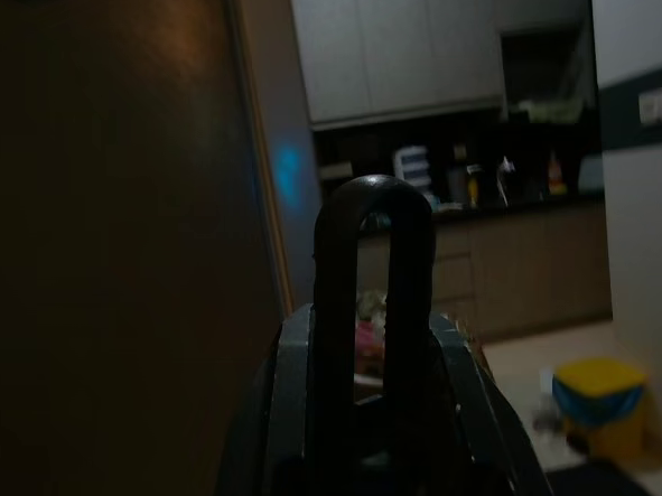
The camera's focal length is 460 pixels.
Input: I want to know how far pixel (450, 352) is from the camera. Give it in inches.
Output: 3.2 inches.
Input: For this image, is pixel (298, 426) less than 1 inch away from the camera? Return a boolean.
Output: False
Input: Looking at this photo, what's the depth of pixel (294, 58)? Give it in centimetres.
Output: 49.7 centimetres.
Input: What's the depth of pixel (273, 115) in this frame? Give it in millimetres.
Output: 493 millimetres.
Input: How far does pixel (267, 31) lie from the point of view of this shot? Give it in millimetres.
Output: 492 millimetres.
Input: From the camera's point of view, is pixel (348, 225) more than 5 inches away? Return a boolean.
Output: False
